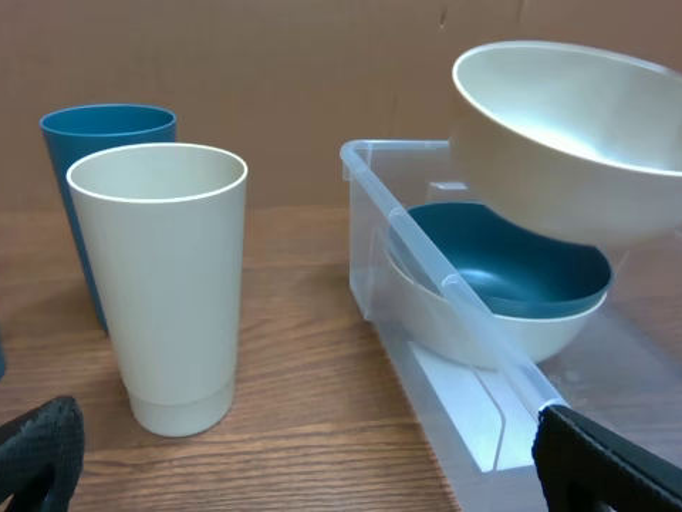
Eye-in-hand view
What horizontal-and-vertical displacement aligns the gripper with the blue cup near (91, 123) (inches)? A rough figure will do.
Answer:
6 in left, then 0 in up.
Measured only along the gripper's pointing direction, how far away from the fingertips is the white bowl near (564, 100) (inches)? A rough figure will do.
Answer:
Approximately 11 in.
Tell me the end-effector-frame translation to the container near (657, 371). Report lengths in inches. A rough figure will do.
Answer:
11 in right, then 7 in down, then 9 in forward.
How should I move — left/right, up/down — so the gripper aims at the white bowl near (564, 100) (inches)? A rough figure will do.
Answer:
7 in right, then 1 in up.
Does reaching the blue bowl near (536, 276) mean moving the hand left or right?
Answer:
Right.
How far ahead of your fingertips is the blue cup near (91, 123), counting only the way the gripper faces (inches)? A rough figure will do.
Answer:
Approximately 11 in.
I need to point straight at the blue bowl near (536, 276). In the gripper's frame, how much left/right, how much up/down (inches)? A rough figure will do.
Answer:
8 in right, then 5 in down.
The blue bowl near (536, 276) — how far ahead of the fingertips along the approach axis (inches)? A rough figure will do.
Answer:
Approximately 11 in.
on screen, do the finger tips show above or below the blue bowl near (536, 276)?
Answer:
Below.
